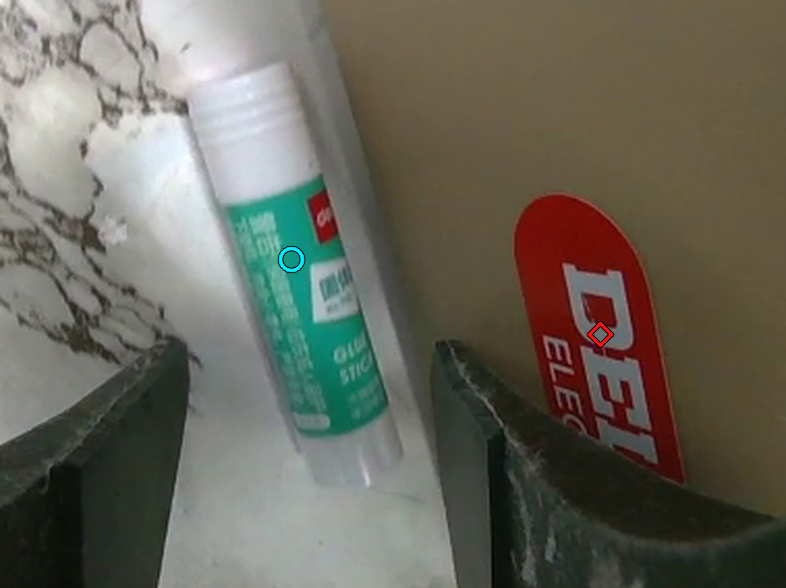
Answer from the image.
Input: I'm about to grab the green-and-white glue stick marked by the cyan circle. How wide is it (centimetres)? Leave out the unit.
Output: 1.9
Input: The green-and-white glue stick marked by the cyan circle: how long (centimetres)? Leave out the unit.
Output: 8.0
